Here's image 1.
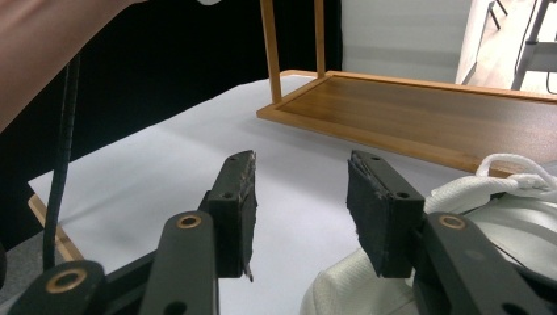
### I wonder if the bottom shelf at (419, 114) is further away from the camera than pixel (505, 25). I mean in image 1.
No.

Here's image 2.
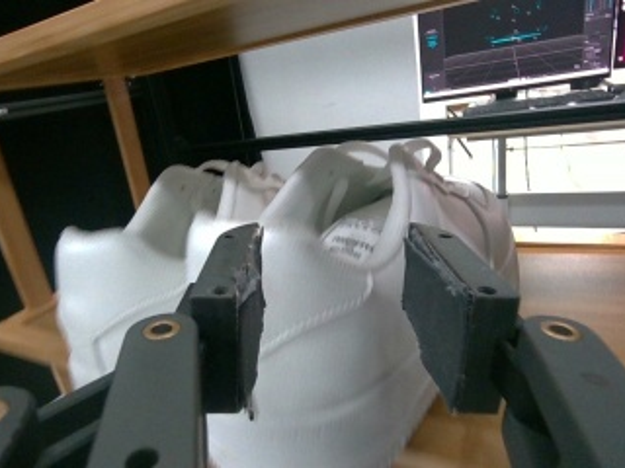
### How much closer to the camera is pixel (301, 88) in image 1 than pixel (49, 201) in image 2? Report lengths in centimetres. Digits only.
71.4

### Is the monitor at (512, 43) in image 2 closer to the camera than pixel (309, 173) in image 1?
No.

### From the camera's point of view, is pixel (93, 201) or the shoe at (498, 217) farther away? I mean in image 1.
pixel (93, 201)

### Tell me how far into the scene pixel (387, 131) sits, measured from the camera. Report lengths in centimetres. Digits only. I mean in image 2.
119.4

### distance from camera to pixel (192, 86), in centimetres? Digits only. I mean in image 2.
159.5

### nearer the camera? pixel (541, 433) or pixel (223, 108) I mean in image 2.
pixel (541, 433)

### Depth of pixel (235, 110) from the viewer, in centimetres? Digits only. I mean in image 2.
181.5

